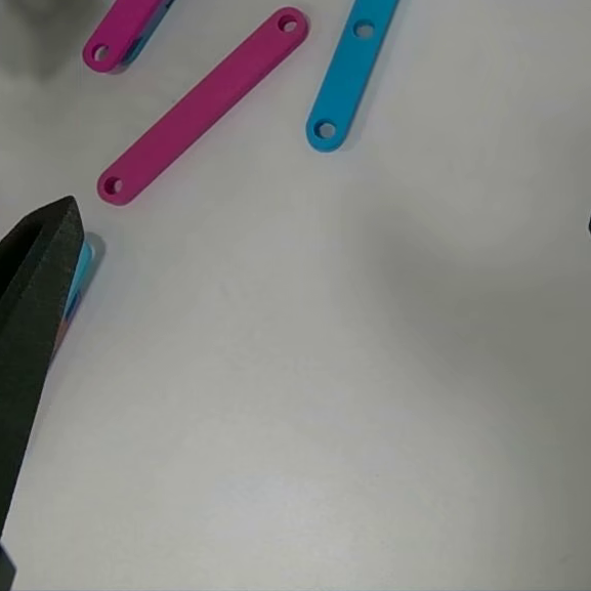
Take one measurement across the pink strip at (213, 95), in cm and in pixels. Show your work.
True size ≈ 12.8 cm
Edge pixels: (103, 198), (302, 14)
Size in pixels = √((302 - 103)² + (198 - 14)²) = 271 px
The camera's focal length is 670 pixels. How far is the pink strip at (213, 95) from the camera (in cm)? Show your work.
Distance = focal length · true size / size in pixels = 670 · 12.8 / 271 = 31.6 cm
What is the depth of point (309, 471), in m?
0.275
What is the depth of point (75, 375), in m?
0.307
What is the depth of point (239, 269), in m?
0.300
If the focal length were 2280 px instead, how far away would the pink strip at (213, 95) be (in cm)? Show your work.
Distance = focal length · true size / size in pixels = 2280 · 12.8 / 271 = 107.7 cm
